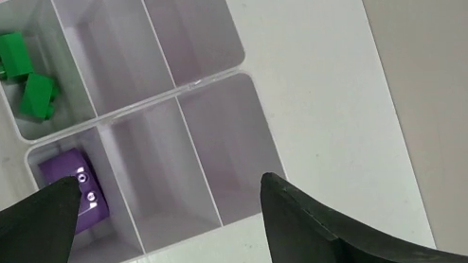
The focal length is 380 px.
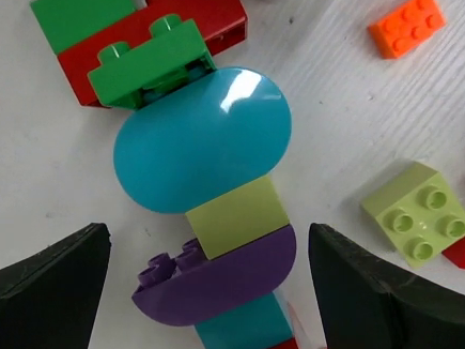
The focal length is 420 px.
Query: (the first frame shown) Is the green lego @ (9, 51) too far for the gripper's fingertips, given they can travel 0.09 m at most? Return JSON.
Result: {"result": true}
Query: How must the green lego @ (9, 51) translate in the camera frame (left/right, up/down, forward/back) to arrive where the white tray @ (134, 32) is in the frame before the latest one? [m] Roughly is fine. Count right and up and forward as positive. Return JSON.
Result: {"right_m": 0.09, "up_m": 0.01, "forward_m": -0.01}
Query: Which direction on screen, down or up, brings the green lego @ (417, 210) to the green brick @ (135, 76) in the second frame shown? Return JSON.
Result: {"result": "up"}
